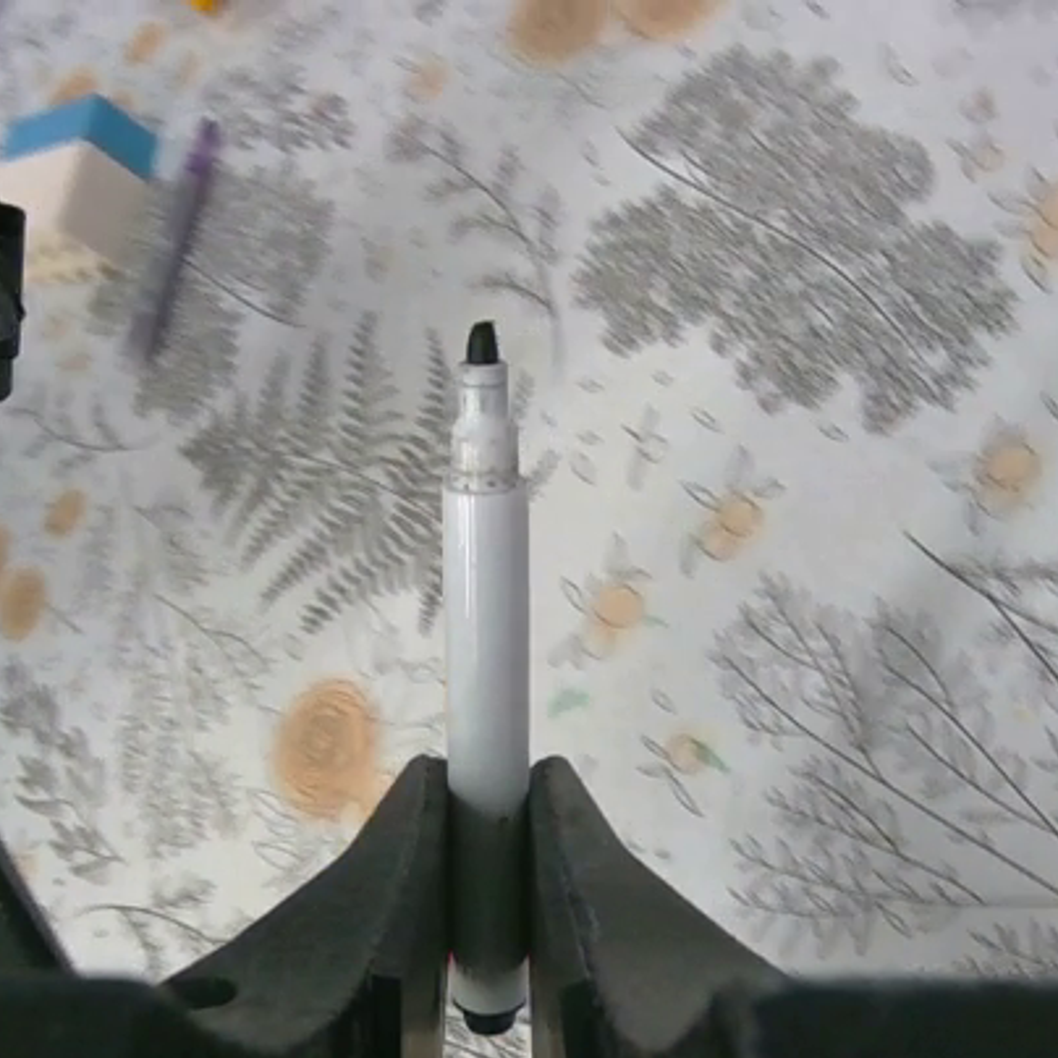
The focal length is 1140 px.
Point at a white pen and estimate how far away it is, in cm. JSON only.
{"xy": [488, 504], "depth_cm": 11.3}
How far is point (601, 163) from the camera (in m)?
0.322
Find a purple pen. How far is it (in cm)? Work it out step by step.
Location: (147, 328)
Edge pixels: (140, 356), (212, 121)
Span in pixels = √((212 − 140)² + (356 − 121)²) = 246 px
Physical span ≈ 9.7 cm
Depth = focal length × physical span / span in pixels = 1140 × 9.7 / 246 = 45.0 cm
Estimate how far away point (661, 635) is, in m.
0.273
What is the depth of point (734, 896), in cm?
24.6
